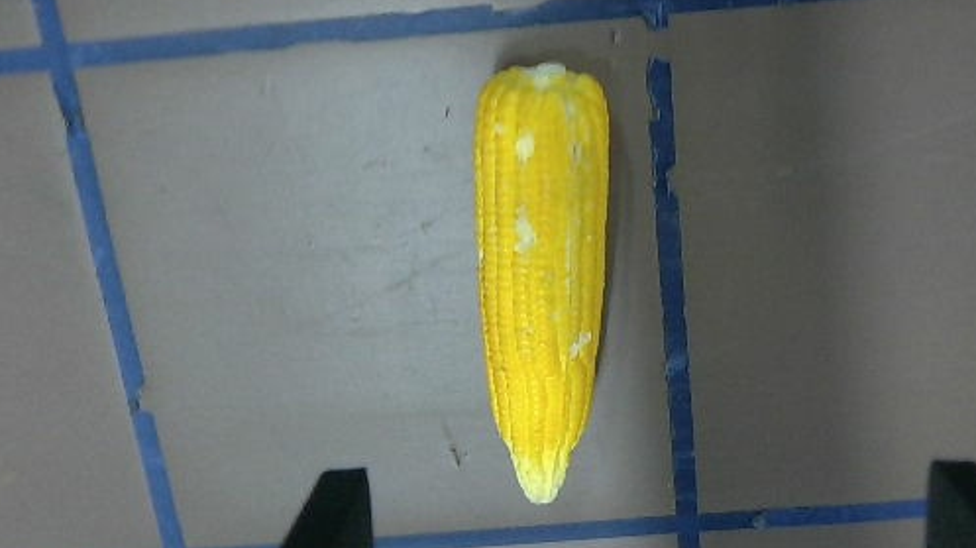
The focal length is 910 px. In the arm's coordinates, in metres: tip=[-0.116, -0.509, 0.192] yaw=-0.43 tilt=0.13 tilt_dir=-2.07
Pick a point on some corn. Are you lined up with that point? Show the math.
Corn: at (541, 128)
Going straight down, the gripper lands at: (611, 195)
Error right in the picture: about -0.026 m
Error up in the picture: about 0.030 m
Picture right, in the arm's axes = (cos(yaw), sin(yaw)) = (cos(-0.43), sin(-0.43)) = (0.909, -0.417)
Picture up, in the arm's axes = (-sin(yaw), cos(yaw)) = (0.417, 0.909)
Move = error right * picture right + error up * picture up = -0.026 * (0.909, -0.417) + 0.030 * (0.417, 0.909) = (-0.011, 0.038) m
Goal = tip + move = (-0.116, -0.509) + (-0.011, 0.038) = (-0.127, -0.471) m
Distance to move = sqrt((-0.011)^2 + 0.038^2) = 0.040 m
Lined up (within 0.02 m)? 0.040 >= 0.02, so no
